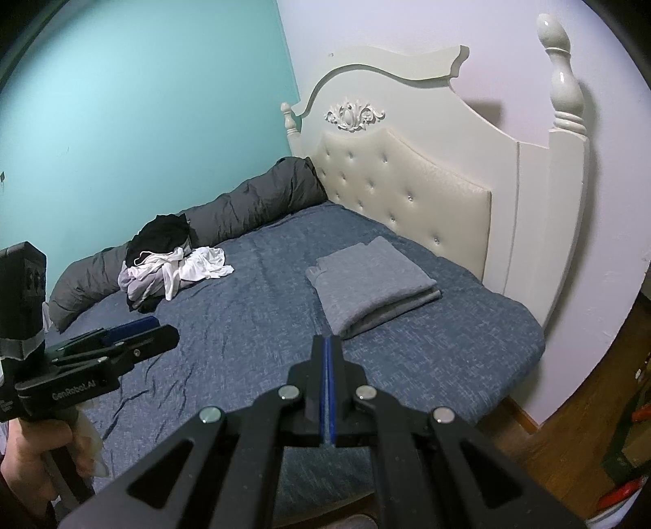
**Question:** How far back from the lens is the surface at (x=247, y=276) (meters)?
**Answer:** 0.803 meters

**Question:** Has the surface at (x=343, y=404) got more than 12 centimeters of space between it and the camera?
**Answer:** no

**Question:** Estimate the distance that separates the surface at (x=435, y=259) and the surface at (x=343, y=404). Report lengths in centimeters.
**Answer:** 58.0 centimeters

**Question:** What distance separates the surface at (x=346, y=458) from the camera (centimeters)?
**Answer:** 27.7 centimeters

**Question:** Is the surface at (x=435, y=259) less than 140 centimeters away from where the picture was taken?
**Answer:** yes

